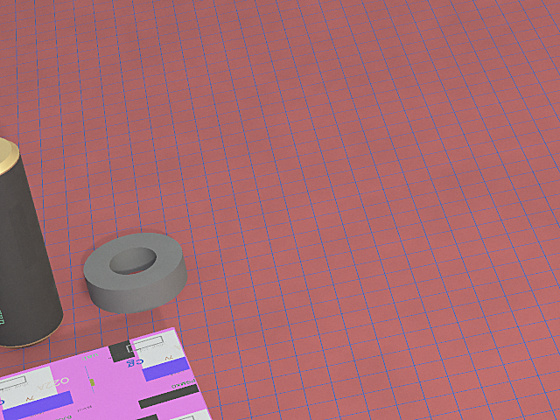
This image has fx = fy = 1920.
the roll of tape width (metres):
0.07
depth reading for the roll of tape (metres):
1.25
